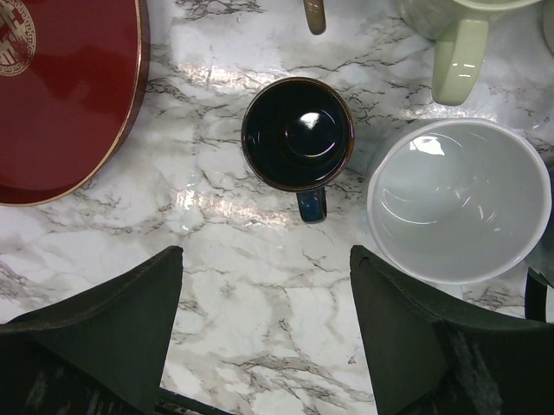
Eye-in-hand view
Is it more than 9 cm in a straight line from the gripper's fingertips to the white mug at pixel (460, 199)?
Yes
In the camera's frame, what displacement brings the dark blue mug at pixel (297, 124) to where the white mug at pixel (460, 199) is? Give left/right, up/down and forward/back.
Right: 12.3 cm, then down: 5.6 cm, then back: 0.2 cm
